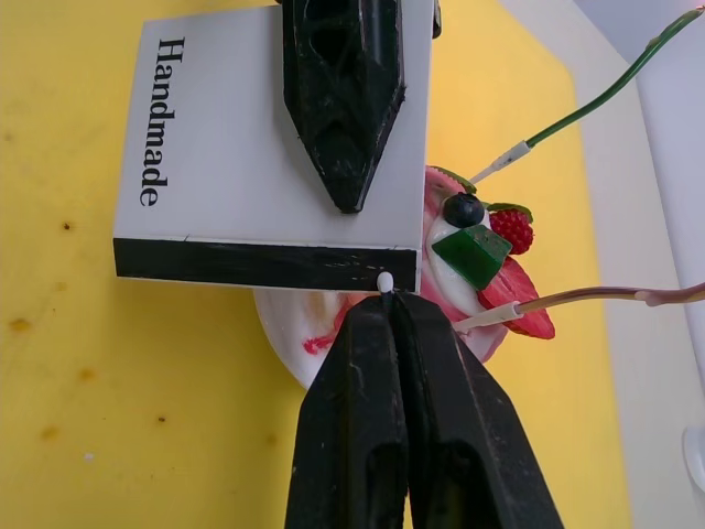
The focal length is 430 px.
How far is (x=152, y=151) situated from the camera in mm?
126

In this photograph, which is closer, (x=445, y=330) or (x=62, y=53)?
(x=445, y=330)

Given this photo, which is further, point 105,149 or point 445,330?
point 105,149

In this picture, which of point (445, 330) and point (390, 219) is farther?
point (390, 219)

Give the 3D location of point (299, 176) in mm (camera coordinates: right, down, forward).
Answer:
(-15, -22, 117)

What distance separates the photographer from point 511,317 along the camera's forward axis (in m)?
0.155

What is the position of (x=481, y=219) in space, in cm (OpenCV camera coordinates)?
(5.0, -1.6, 17.3)

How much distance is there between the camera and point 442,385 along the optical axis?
6.6cm

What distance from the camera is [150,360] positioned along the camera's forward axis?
0.545ft

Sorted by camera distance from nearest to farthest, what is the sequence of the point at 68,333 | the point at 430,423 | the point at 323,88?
the point at 430,423, the point at 323,88, the point at 68,333

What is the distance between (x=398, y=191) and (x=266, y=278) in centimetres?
4.3

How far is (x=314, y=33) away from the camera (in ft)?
0.346

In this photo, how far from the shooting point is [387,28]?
0.340ft

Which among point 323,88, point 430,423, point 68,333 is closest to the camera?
point 430,423

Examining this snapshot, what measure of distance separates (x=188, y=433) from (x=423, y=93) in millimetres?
150

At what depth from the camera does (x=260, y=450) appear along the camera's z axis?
0.602 feet

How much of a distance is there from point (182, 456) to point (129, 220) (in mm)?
95

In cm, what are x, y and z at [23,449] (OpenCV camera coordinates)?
(-10.7, 6.1, 13.7)

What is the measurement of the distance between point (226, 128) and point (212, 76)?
1.7 cm

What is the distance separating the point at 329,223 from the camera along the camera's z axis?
0.115 m

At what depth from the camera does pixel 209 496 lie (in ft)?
0.547

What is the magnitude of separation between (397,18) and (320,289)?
71 millimetres

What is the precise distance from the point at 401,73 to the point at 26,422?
0.518 ft
